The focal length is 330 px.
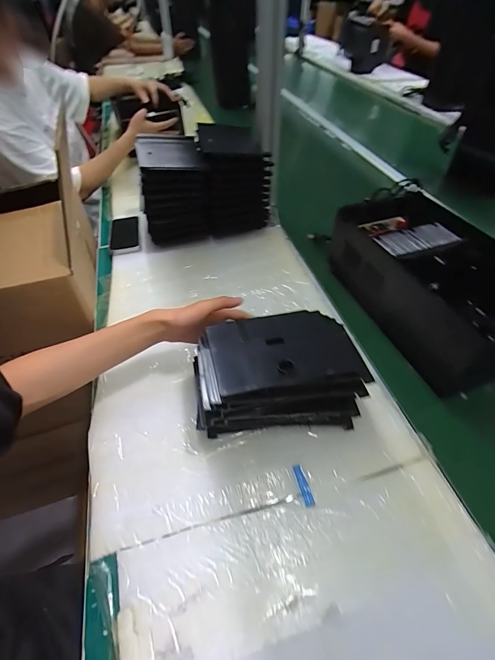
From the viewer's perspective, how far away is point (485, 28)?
45.10 inches

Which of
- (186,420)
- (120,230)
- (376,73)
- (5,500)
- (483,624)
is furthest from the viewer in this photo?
(376,73)

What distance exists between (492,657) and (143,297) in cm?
67.3

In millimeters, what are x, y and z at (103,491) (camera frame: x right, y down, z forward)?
(-184, 207, 426)

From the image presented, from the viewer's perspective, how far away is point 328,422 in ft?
1.436

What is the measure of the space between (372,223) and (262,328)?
1.209ft

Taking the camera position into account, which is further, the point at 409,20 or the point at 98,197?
the point at 409,20

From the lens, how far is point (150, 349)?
0.568m

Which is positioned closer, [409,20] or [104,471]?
[104,471]

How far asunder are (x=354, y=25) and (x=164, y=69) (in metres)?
1.200

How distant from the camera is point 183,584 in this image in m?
0.354

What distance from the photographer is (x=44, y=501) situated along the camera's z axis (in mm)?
1076

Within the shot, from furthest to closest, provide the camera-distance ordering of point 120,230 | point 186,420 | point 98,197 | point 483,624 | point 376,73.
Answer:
point 376,73
point 98,197
point 120,230
point 186,420
point 483,624

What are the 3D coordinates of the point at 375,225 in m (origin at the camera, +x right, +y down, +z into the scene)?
(0.250, -0.204, 0.653)

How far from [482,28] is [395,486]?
1578 millimetres

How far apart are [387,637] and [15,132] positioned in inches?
47.13

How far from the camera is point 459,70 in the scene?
128.2 cm

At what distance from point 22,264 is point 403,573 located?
0.813m

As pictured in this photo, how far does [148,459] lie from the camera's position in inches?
17.55

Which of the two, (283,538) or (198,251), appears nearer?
(283,538)

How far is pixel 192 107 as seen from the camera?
4.218ft

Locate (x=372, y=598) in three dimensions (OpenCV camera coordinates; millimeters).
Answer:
(127, 274, 340)

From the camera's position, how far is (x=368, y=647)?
31.6cm
